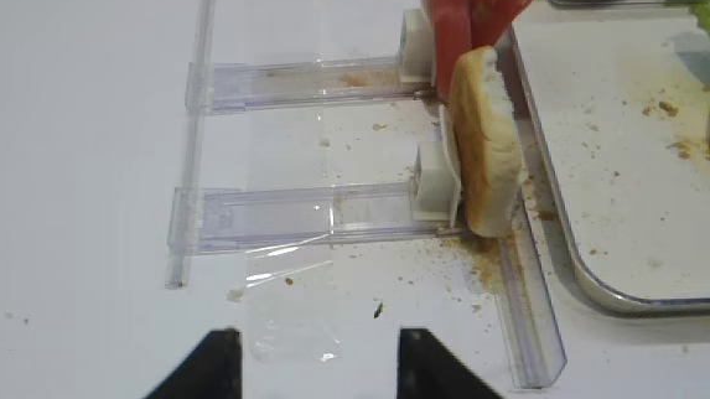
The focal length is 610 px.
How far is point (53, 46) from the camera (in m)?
0.421
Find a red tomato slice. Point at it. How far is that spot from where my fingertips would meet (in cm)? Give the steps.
Where the fingertips would meet: at (320, 371), depth ≈ 12.1 cm
Red tomato slice: at (446, 31), depth ≈ 31.8 cm
Forward = object depth - fingertip depth = 31.8 - 12.1 = 19.7 cm
Right of the fingertips ≈ 6.7 cm
Down from the fingertips ≈ -13.2 cm
Distance = √(forward² + right² + down²) = √(19.7² + 6.7² + (-13.2)²) = 24.6 cm
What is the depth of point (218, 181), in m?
0.348
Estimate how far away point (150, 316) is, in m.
0.303
